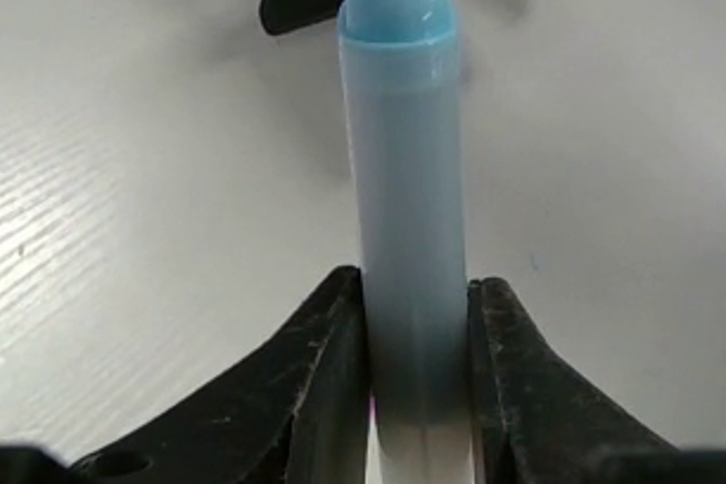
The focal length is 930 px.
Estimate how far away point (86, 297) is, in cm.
28.5
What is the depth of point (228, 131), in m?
0.349
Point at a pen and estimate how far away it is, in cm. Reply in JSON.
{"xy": [399, 34], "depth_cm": 10.6}
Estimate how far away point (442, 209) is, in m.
0.118
